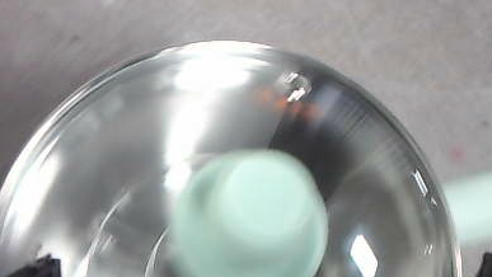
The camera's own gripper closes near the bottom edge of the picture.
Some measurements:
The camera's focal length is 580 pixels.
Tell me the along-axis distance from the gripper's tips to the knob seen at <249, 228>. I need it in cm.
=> 3.3 cm
